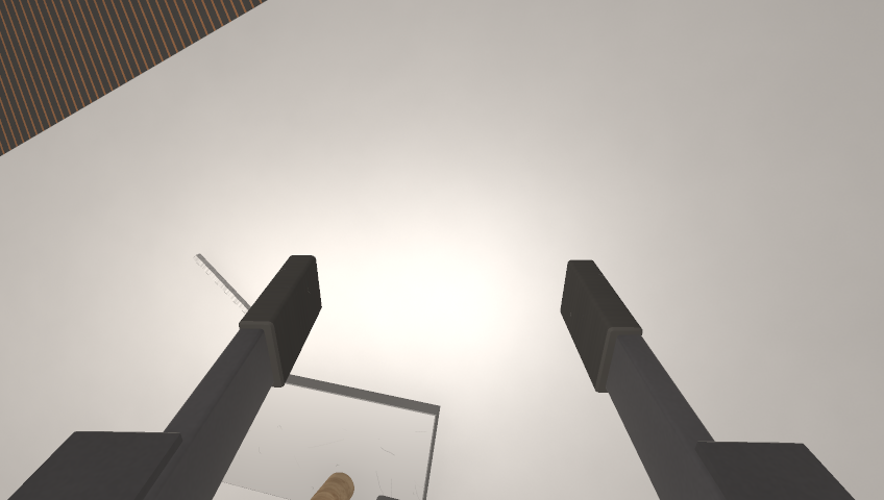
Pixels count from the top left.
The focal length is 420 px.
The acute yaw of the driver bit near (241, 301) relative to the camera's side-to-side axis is 43 deg.
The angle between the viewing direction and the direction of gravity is 9 deg.
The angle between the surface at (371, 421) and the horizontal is 0 deg.
